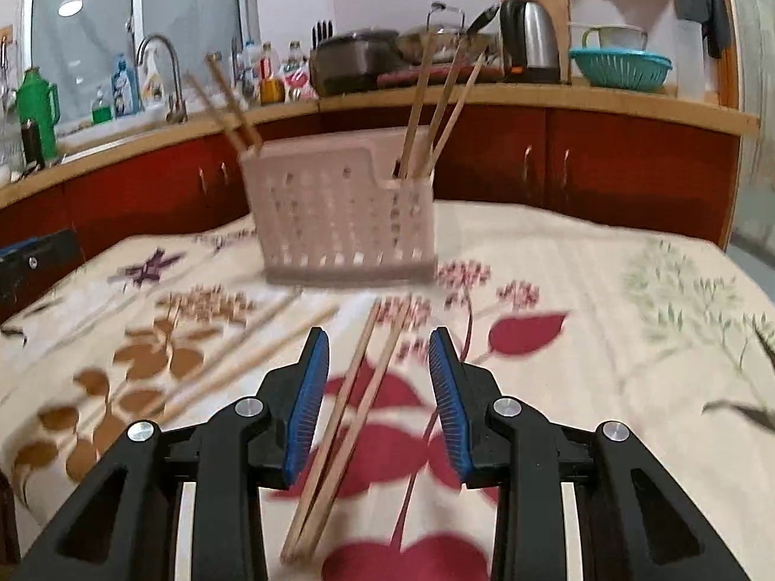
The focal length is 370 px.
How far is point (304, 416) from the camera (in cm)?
8.0
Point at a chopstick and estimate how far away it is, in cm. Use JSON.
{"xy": [341, 402], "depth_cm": 22.5}
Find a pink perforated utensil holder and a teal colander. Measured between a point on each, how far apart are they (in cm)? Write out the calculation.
Pink perforated utensil holder: at (334, 220), depth ≈ 34.1 cm
Teal colander: at (608, 67), depth ≈ 68.6 cm
Offset across the image ≈ 73.1 cm
Depth offset = 68.6 - 34.1 = 34.5 cm
Total distance = √(offset across the image² + depth offset²) = √(73.1² + 34.5²) = 80.8 cm
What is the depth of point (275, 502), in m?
0.158
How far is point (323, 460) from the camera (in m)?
0.182
